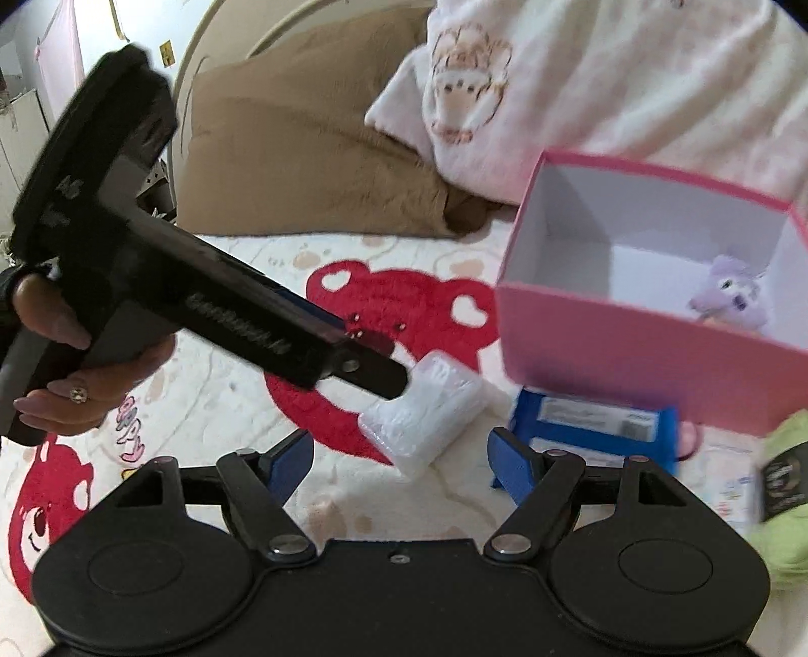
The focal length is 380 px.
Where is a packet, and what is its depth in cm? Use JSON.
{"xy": [428, 412], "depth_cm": 26.5}
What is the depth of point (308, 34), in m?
0.424
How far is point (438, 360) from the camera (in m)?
0.291
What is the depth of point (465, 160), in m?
0.374
